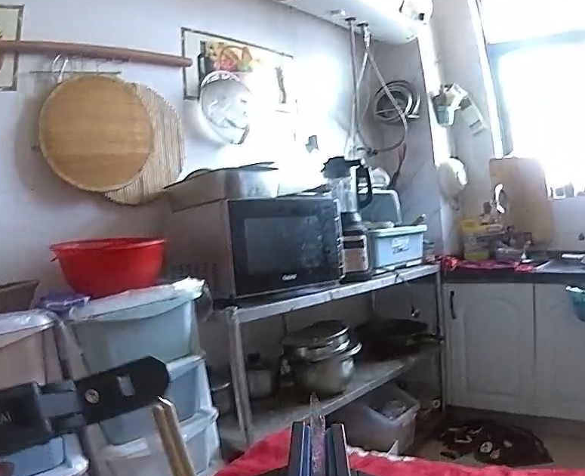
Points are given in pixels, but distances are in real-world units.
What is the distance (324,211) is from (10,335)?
936 millimetres

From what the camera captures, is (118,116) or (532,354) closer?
(118,116)

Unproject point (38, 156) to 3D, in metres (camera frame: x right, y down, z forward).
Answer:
(-0.710, -0.259, 1.160)

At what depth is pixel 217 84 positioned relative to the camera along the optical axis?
1632 mm

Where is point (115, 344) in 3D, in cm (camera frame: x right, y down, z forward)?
(-38.6, 21.6, 93.2)

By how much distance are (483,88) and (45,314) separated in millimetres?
2408

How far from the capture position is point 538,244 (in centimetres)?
213.9

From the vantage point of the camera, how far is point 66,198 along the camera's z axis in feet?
3.987

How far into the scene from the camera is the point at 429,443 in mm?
1800

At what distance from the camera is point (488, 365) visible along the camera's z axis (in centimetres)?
186.2

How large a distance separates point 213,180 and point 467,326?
51.79 inches

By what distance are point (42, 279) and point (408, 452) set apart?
58.29 inches

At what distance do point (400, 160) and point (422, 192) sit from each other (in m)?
0.197

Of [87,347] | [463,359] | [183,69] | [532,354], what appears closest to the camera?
[87,347]

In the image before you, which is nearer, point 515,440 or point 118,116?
point 118,116

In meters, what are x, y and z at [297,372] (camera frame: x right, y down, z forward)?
(0.016, 0.434, 1.466)

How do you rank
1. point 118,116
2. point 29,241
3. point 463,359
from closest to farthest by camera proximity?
point 29,241, point 118,116, point 463,359

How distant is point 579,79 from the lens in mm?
2071

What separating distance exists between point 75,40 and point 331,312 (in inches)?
59.76

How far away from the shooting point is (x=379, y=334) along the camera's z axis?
192.0 centimetres

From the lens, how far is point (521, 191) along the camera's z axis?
220.1 cm

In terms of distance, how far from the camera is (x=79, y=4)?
1.261m
